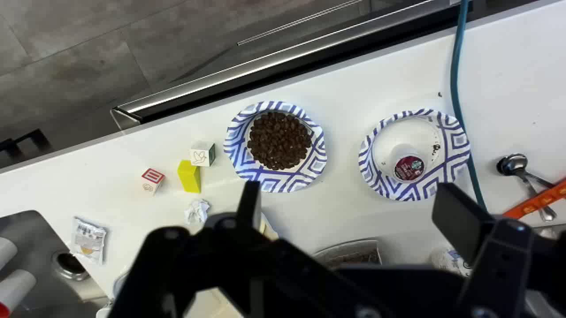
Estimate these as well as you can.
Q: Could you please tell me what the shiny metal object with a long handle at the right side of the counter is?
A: A metal spoon
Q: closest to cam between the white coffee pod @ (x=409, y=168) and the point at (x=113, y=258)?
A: white coffee pod @ (x=409, y=168)
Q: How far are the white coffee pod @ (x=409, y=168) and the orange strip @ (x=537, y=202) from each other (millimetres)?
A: 204
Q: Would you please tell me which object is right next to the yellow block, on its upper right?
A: A white block with a heart design
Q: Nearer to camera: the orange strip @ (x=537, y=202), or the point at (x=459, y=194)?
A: point at (x=459, y=194)
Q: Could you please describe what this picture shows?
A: A white kitchen counter seen from above holds two blue-and-white patterned paper bowls, one filled with small brown pieces, along with a few small blocks, a teal cable and utensils, with dark gripper parts in the foreground.
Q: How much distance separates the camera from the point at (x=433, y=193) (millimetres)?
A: 471
